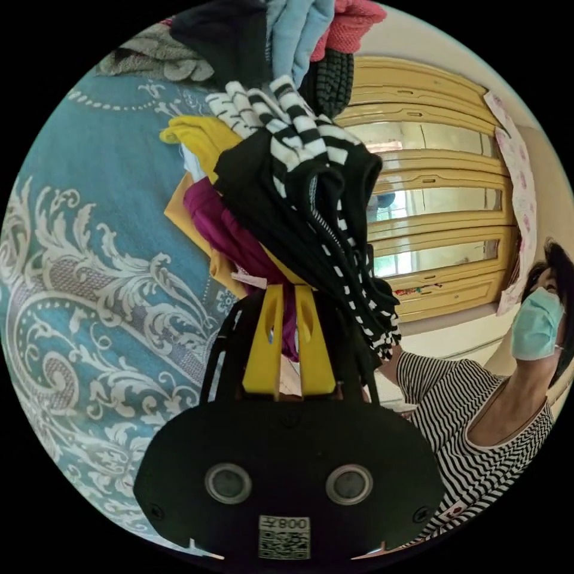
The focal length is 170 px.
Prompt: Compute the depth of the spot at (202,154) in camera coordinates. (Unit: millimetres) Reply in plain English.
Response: The spot at (202,154) is at a depth of 102mm.

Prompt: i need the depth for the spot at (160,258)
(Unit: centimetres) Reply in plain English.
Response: From the lens, the spot at (160,258) is about 11.6cm away.

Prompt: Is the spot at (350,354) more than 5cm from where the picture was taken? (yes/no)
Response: Yes.

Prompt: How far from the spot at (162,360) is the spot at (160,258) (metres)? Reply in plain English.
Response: The estimated distance from the spot at (162,360) to the spot at (160,258) is 0.084m.

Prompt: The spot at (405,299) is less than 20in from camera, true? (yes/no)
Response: No.

